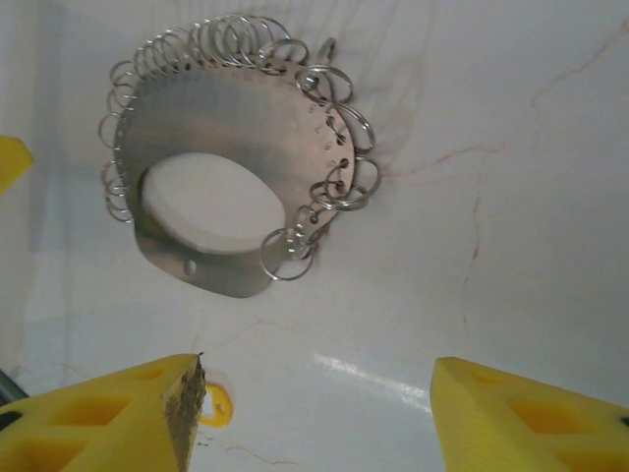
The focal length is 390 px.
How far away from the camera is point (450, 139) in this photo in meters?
0.134

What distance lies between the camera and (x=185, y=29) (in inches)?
8.47

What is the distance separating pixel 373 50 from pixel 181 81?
0.392 ft

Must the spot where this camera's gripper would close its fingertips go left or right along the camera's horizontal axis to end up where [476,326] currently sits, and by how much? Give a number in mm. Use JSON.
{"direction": "right", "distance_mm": 54}

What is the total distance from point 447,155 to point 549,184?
3.3 centimetres

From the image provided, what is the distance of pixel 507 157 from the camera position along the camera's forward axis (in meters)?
0.124

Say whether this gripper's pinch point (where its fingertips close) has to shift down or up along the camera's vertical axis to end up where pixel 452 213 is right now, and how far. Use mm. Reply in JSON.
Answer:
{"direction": "up", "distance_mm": 41}

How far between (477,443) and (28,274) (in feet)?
1.299

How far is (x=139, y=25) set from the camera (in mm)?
240

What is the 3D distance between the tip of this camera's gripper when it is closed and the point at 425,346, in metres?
0.060

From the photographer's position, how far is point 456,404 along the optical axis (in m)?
0.079

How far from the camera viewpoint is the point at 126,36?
24.9cm

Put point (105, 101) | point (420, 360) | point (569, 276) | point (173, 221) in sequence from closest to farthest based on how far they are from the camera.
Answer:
1. point (569, 276)
2. point (420, 360)
3. point (173, 221)
4. point (105, 101)

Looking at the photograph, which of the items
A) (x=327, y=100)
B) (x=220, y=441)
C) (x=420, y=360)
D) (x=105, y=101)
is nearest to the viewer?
(x=420, y=360)

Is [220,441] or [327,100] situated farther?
[220,441]

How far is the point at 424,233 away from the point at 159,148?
0.166 meters

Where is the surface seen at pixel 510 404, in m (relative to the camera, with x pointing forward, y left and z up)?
(0.069, -0.036, -0.030)

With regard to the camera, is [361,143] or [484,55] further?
[361,143]

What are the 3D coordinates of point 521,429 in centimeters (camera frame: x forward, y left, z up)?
(6.1, -3.3, -3.1)

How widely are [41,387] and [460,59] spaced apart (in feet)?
1.305

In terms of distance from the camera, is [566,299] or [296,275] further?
[296,275]

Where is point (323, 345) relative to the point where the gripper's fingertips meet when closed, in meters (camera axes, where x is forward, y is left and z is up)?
(0.070, -0.003, -0.013)

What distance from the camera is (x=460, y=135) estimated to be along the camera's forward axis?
0.132 m

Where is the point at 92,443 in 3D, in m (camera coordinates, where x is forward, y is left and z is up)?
(0.056, 0.032, -0.031)

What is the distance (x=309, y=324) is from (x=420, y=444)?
0.205 feet

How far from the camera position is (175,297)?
22.2cm

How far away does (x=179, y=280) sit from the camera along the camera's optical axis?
0.220 metres
